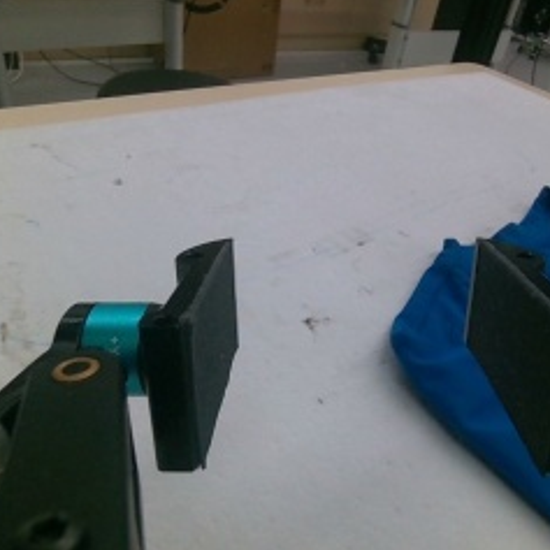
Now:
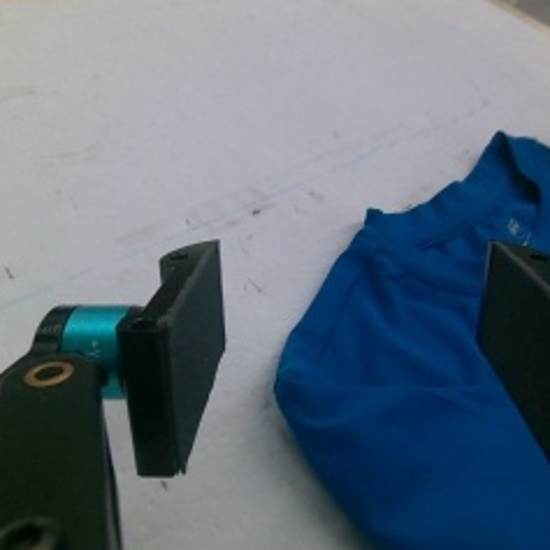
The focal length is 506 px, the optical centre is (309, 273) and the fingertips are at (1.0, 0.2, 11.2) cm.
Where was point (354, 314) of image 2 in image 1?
[440, 308]
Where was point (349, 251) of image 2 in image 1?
[433, 267]
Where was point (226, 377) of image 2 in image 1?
[350, 344]
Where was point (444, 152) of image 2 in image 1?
[501, 204]
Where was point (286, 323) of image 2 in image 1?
[392, 312]
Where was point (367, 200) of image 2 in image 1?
[443, 236]
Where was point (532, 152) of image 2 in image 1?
out of view
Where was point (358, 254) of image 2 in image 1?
[440, 268]
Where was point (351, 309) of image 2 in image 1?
[438, 304]
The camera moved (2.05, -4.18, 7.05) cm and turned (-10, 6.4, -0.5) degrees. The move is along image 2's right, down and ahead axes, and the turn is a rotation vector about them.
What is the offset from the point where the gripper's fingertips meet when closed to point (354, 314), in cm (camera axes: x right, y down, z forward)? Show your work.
Same point in image 1: (440, 308)
Lens distortion: small
Corrected for the turn = (440, 308) rotated by (10, -6.4, 0.5) degrees = (381, 220)
Disparity in y = 220 − 314 = -94 px
Pixels from centre = 220 − 273 = -53 px
Depth = (focal length × move down − pixels from centre × move ahead) ÷ disparity = (506 × (-4.18) − (-53) × 7.05) ÷ (-94) = (-2115.08 − (-373.65)) ÷ (-94) = -1741.43 ÷ (-94) = 18.5 cm
Right of the camera = (x − centre x) × depth ÷ focal length = (354 − 309) × 18.5 ÷ 506 = 1.6 cm
Down from the camera = (y − centre y) × depth ÷ focal length = (314 − 273) × 18.5 ÷ 506 = 1.5 cm
Offset = (right, down, depth) − fingertips = (1.6, 1.5, 18.5) − (1.0, 0.2, 11.2) = (0.6, 1.3, 7.3) cm
Between the fingers? no
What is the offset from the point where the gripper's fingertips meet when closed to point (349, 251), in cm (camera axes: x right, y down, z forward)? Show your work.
Same point in image 1: (433, 267)
Lens distortion: small
Corrected for the turn = (433, 267) rotated by (10, -6.4, 0.5) degrees = (376, 179)
Disparity in y = 179 − 251 = -72 px
Pixels from centre = 179 − 273 = -94 px
Depth = (focal length × move down − pixels from centre × move ahead) ÷ disparity = (506 × (-4.18) − (-94) × 7.05) ÷ (-72) = (-2115.08 − (-662.7)) ÷ (-72) = -1452.38 ÷ (-72) = 20.2 cm
Right of the camera = (x − centre x) × depth ÷ focal length = (349 − 309) × 20.2 ÷ 506 = 1.6 cm
Down from the camera = (y − centre y) × depth ÷ focal length = (251 − 273) × 20.2 ÷ 506 = -0.9 cm
Offset = (right, down, depth) − fingertips = (1.6, -0.9, 20.2) − (1.0, 0.2, 11.2) = (0.6, -1.1, 9.0) cm
Between the fingers? no
